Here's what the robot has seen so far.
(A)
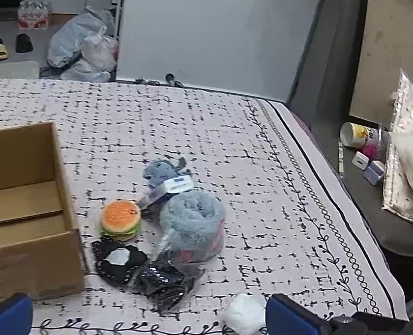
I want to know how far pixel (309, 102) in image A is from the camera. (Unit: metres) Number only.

1.72

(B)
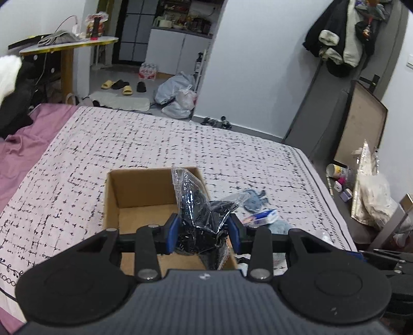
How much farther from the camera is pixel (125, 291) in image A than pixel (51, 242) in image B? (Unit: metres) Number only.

0.14

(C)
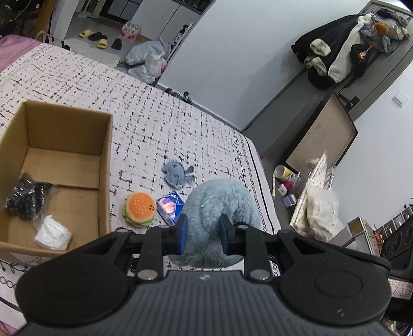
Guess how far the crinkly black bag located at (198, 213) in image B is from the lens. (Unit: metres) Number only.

0.14

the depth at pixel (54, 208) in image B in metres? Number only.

0.28

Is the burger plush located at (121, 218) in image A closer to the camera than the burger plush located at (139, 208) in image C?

No

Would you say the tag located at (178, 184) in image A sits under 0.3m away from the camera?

No

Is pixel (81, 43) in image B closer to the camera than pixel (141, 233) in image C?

No

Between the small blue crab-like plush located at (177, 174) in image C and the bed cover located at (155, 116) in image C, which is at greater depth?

bed cover

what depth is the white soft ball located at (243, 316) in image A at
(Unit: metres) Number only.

0.36

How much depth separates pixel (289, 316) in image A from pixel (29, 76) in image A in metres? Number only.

1.59

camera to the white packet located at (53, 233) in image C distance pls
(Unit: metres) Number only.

0.16

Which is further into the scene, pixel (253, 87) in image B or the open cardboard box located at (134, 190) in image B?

pixel (253, 87) in image B

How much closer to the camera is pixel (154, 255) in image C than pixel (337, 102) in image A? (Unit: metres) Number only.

0.83

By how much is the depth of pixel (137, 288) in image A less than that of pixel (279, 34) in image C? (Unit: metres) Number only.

0.73

